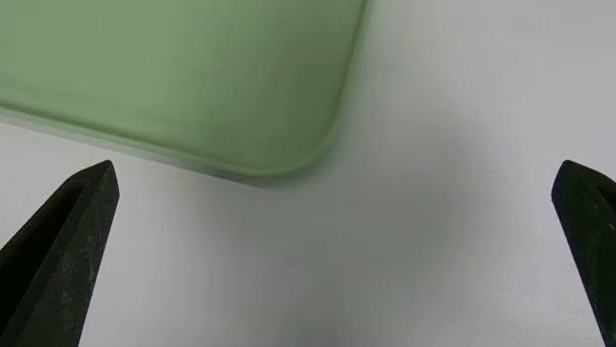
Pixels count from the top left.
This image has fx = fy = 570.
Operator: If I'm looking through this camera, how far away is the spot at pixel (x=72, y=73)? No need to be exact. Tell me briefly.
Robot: Somewhere near 28 cm.
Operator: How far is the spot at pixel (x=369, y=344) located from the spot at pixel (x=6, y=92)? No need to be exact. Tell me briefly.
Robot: It's about 22 cm.
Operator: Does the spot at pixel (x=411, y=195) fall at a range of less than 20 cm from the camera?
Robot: Nope.
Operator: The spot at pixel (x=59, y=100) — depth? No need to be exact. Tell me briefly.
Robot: Close to 28 cm.
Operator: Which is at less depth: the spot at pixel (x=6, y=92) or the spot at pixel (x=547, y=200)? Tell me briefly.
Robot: That's the spot at pixel (x=547, y=200).
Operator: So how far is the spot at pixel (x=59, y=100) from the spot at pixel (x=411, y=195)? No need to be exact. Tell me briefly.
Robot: My estimate is 18 cm.
